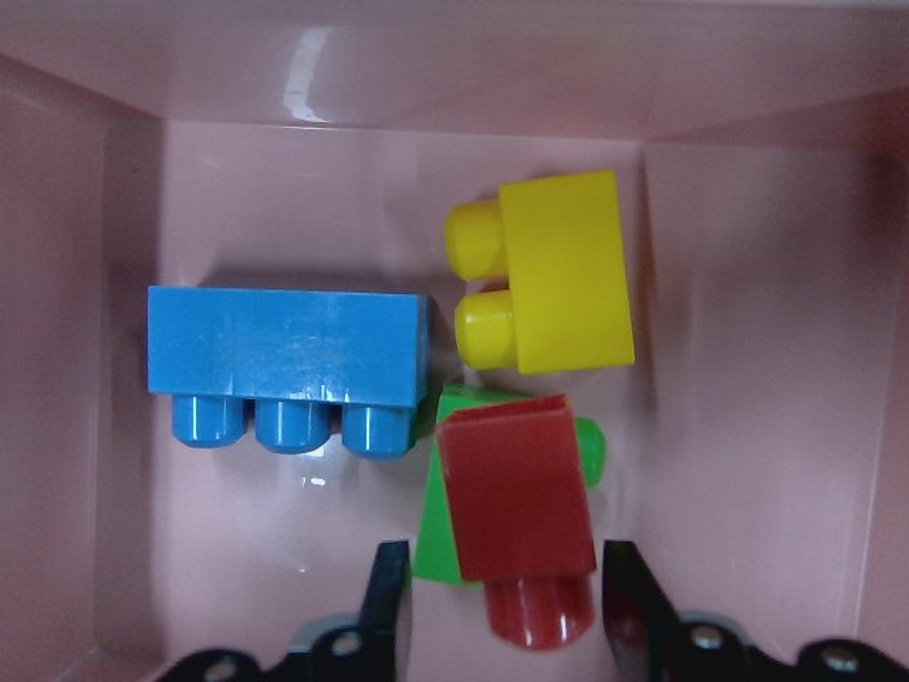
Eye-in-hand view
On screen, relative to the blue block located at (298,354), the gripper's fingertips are lower.
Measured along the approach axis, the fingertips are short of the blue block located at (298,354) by 6.9 cm.
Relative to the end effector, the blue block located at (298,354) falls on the left.
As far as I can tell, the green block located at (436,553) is 22.3 cm from the camera.
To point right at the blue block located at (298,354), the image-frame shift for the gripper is up.
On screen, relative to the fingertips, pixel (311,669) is lower.
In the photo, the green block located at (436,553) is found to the left of the gripper.
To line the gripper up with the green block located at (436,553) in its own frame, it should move 1.9 cm to the left and 2.1 cm down.
